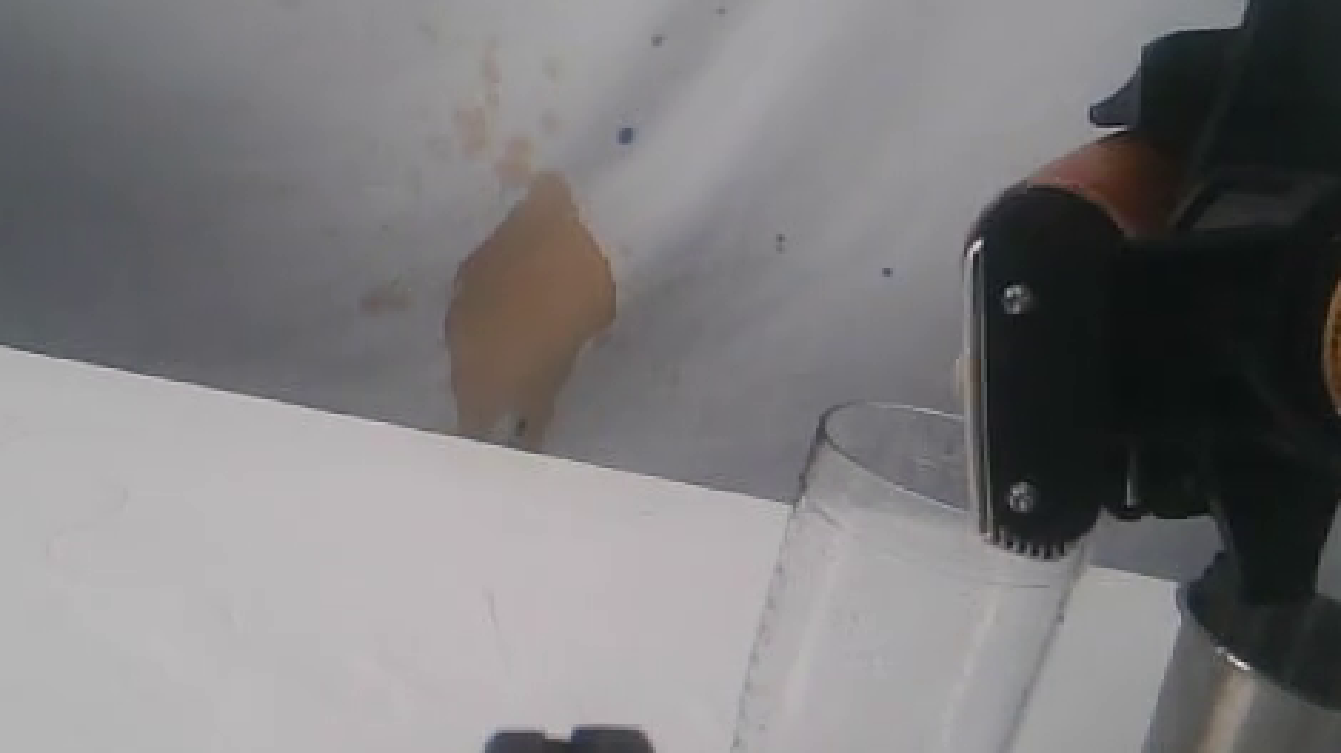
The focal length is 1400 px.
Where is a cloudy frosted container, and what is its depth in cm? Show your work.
Location: (905, 631)
Endpoints: (761, 629), (1021, 716)
Size in the image = √((1021 - 761)² + (716 - 629)²) = 274 px
Actual size ≈ 7.8 cm
Depth = focal length · actual size / size in the image = 1400 · 7.8 / 274 = 39.9 cm
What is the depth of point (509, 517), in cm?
68.2
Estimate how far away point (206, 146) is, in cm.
84.6
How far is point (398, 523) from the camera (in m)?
0.653
